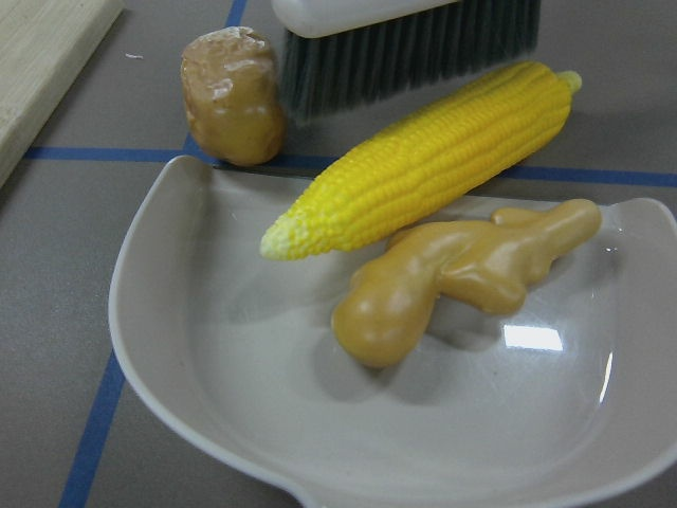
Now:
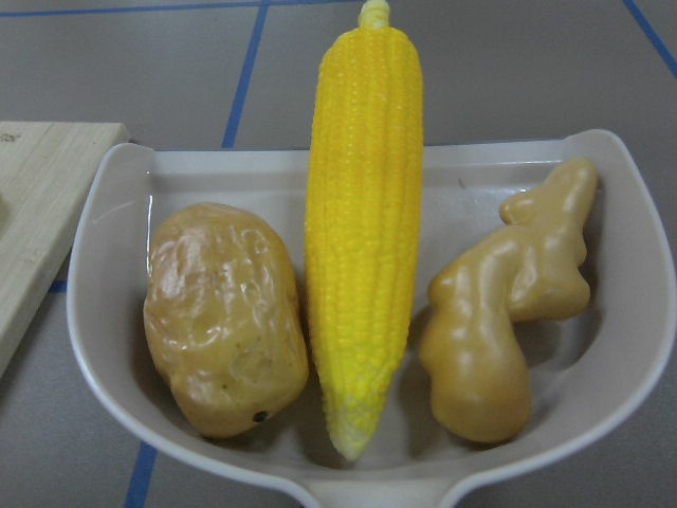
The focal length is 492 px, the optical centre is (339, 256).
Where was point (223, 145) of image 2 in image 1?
[230, 20]
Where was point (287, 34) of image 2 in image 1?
out of view
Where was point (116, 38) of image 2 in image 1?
out of view
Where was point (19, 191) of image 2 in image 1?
out of view
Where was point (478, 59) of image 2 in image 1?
out of view
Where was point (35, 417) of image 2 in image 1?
[2, 286]
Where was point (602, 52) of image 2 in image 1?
out of view
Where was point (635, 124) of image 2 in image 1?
out of view
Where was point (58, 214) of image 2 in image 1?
[38, 74]
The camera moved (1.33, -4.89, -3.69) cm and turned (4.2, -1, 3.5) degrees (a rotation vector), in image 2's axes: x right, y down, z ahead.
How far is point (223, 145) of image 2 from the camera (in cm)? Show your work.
Match in image 1: (230, 20)
Lens distortion: small
With the camera's turn undone = (230, 20) rotated by (-4.2, 1, -3.5) degrees = (230, 70)
Parallax in y = 70 − 145 = -75 px
Pixels from centre = 70 − 256 = -186 px
Depth = (focal length × move down − pixels from centre × move ahead) ÷ parallax = (492 × (-4.89) − (-186) × (-3.69)) ÷ (-75) = (-2405.88 − 686.34) ÷ (-75) = -3092.22 ÷ (-75) = 41.2 cm
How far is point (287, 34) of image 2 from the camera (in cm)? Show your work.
Match in image 1: out of view, so can't triangulate
Depth ≈ 52.1 cm
